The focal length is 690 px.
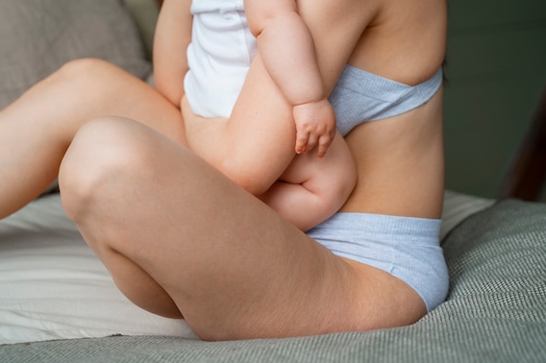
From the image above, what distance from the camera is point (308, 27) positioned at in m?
0.92

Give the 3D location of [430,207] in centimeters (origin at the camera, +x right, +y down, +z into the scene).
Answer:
(26, 4, 115)

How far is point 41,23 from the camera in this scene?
1710mm

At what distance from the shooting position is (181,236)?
0.82 meters

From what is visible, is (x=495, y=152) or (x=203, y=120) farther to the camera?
(x=495, y=152)

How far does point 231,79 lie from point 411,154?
314mm

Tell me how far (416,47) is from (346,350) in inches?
18.8

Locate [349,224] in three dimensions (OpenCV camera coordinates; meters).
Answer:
(0.12, 0.07, 1.08)

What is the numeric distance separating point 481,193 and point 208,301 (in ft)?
8.82

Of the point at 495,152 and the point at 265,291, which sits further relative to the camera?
the point at 495,152

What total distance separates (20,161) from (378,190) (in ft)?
1.93

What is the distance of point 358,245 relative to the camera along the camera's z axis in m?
1.08

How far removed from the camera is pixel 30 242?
1.30 metres

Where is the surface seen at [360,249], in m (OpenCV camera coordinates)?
(0.14, 0.10, 1.07)

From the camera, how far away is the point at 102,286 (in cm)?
114

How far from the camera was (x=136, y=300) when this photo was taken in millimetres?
963

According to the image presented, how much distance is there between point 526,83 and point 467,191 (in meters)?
0.59

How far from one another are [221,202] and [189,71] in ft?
1.29

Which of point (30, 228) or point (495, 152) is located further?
point (495, 152)

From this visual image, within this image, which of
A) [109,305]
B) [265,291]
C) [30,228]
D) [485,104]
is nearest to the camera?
[265,291]

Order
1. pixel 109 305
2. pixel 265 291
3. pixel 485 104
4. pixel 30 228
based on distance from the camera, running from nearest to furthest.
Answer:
pixel 265 291 < pixel 109 305 < pixel 30 228 < pixel 485 104

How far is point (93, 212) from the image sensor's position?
0.83 metres

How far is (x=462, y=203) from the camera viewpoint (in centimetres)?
166
